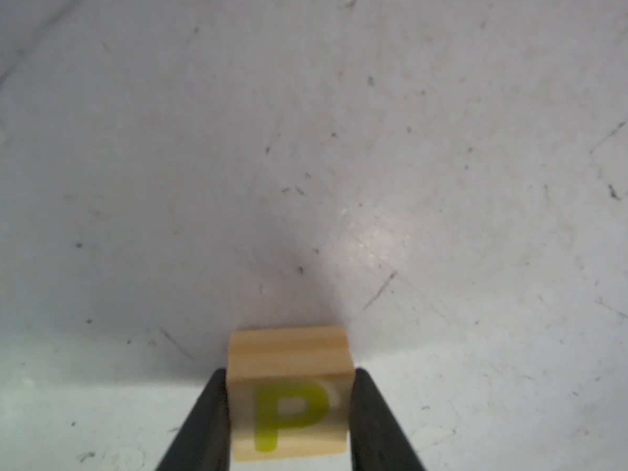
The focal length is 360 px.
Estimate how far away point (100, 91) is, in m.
0.07
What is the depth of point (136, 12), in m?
0.07
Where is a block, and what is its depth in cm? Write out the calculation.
Pixel: (290, 373)
Edge pixels: (227, 396), (351, 388)
Apparent size = sqrt((351 - 227)^2 + (396 - 388)^2) = 124 px
Real size: about 2.9 cm
Depth = focal length * real size / apparent size = 360 * 2.9 / 124 = 8.4 cm
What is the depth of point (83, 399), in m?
0.10
